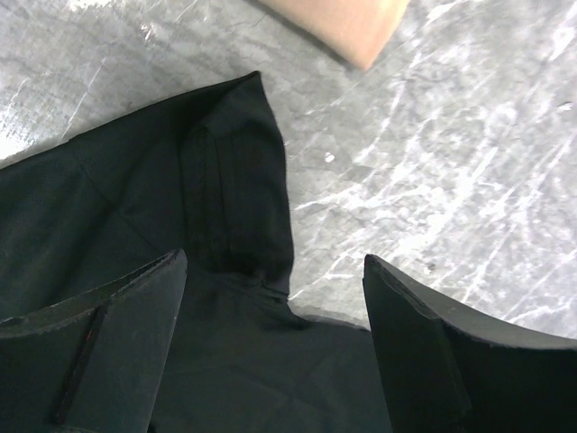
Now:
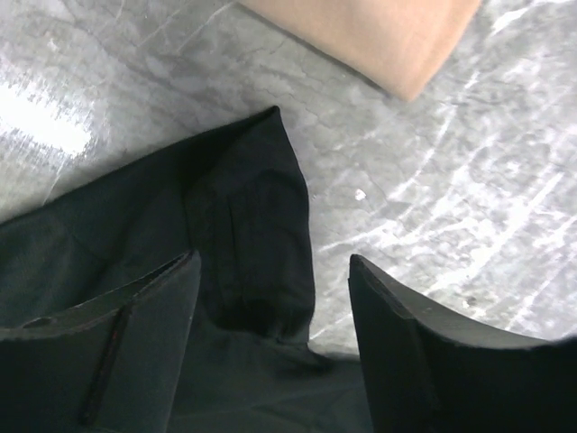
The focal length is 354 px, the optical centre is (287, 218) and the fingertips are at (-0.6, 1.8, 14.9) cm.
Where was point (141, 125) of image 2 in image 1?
[144, 82]
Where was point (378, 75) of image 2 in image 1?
[339, 44]
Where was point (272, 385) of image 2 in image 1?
[257, 339]
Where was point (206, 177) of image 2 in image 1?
[198, 130]
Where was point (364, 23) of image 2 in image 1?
out of view
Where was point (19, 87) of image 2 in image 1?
[42, 42]
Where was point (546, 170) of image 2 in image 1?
[483, 144]
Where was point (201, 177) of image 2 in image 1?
[195, 128]
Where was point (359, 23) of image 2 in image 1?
out of view
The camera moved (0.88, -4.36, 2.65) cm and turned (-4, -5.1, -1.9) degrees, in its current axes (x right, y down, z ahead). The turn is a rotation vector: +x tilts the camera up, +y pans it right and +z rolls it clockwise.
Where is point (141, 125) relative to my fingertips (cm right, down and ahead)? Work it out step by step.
In image 1: (144, 82)
Lens distortion: small
Corrected for the turn = (144, 82) rotated by (4, 5.1, 1.9) degrees = (181, 53)
Parallax in y = 53 - 125 = -72 px
Pixels from centre = 53 - 218 = -165 px
Depth = (focal length · move down - pixels from centre · move ahead) / parallax = (354 · (-4.36) - (-165) · 2.65) / (-72) = (-1543.44 - (-437.25)) / (-72) = -1106.19 / (-72) = 15.4 cm
Right of the camera = (x - centre x) · depth / focal length = (141 - 287) · 15.4 / 354 = -6.4 cm
Down from the camera = (y - centre y) · depth / focal length = (125 - 218) · 15.4 / 354 = -4.0 cm
Offset = (right, down, depth) - fingertips = (-6.4, -4.0, 15.4) - (-0.6, 1.8, 14.9) = (-5.8, -5.8, 0.5) cm
Between the fingers? no
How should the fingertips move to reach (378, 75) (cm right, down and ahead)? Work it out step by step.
In image 1: (339, 44)
Lens distortion: small
Corrected for the turn = (339, 44) rotated by (4, 5.1, 1.9) degrees = (381, 11)
Parallax in y = 11 - 75 = -64 px
Pixels from centre = 11 - 218 = -207 px
Depth = (focal length · move down - pixels from centre · move ahead) / parallax = (354 · (-4.36) - (-207) · 2.65) / (-64) = (-1543.44 - (-548.55)) / (-64) = -994.89 / (-64) = 15.5 cm
Right of the camera = (x - centre x) · depth / focal length = (378 - 287) · 15.5 / 354 = 4.0 cm
Down from the camera = (y - centre y) · depth / focal length = (75 - 218) · 15.5 / 354 = -6.3 cm
Offset = (right, down, depth) - fingertips = (4.0, -6.3, 15.5) - (-0.6, 1.8, 14.9) = (4.6, -8.1, 0.6) cm
Between the fingers? no
